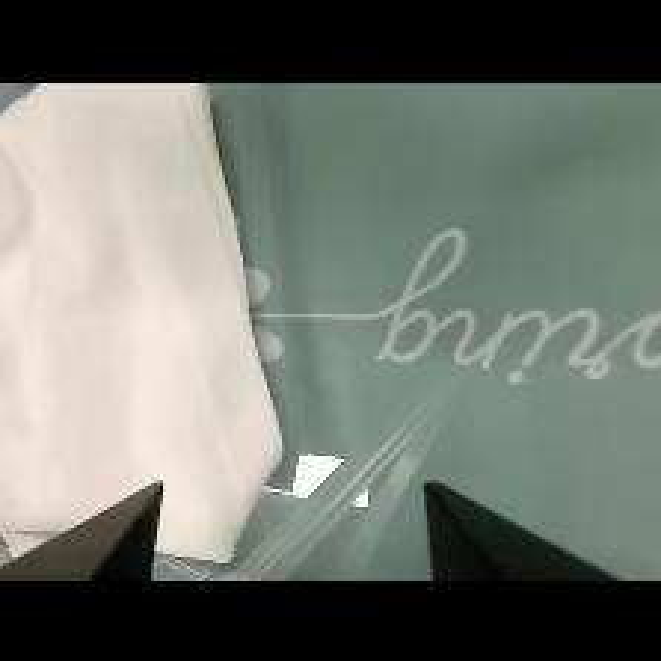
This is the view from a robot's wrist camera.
how far between the spot at pixel [635, 386] and the spot at pixel [60, 561]
Use centimeters. Digits only.
Answer: 14.4
What's the distance from my viewpoint to the spot at pixel [244, 125]? Use centimeters. Digits only.
Answer: 20.9
How far away from the viewer does the spot at pixel [635, 386] sit? Use centimeters. Digits only.
Answer: 17.9
If I'm looking through this camera, how far away is the spot at pixel [564, 291]? Use centimeters. Digits only.
Answer: 17.9
The spot at pixel [60, 561] and the spot at pixel [268, 185]: which of them is farther from the lens?
Answer: spot at pixel [268, 185]
Can you tell how far the spot at pixel [318, 247] is from the camera? Use centimeters. Digits only.
Answer: 21.1
